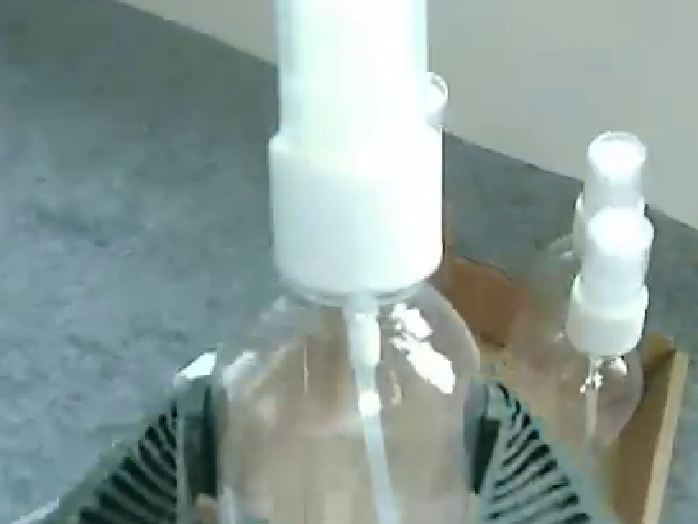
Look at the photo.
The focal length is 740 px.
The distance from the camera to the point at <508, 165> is 46.6 centimetres.
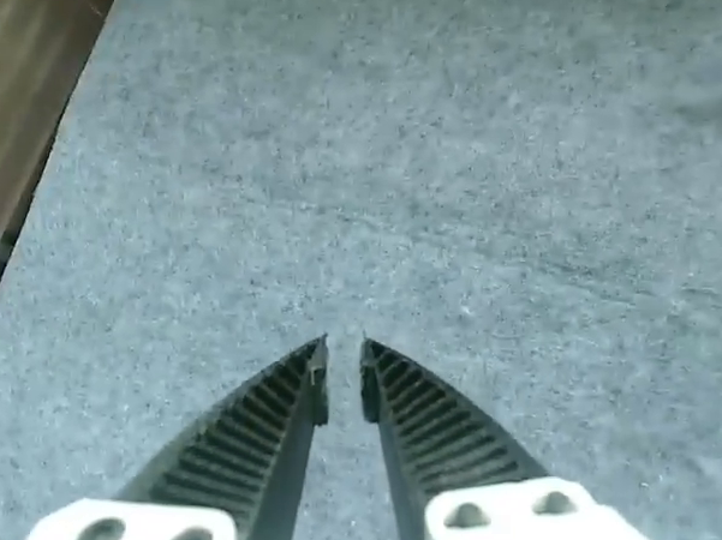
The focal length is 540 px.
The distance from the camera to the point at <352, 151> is 29.5 centimetres.
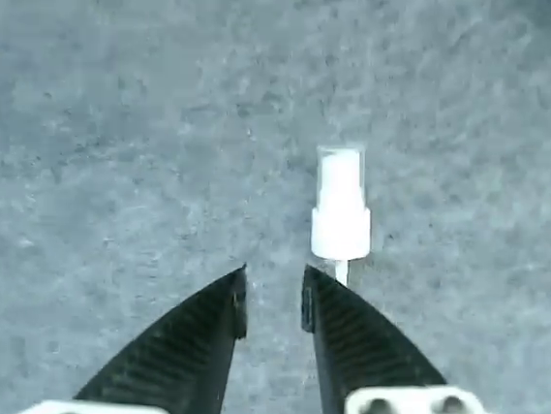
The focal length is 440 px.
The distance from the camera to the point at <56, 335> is 21.2 centimetres.
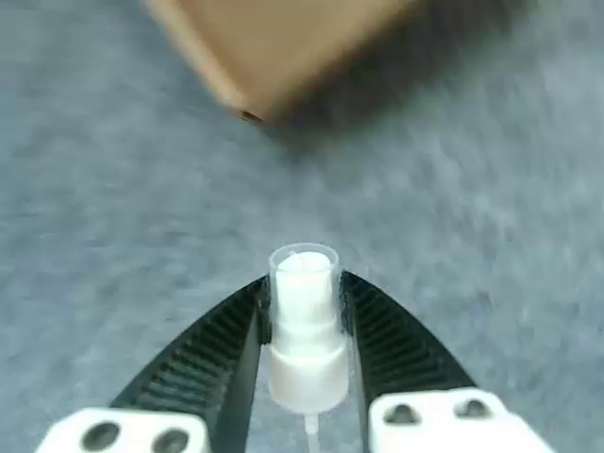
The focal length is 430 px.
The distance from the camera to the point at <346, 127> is 18.0 centimetres.
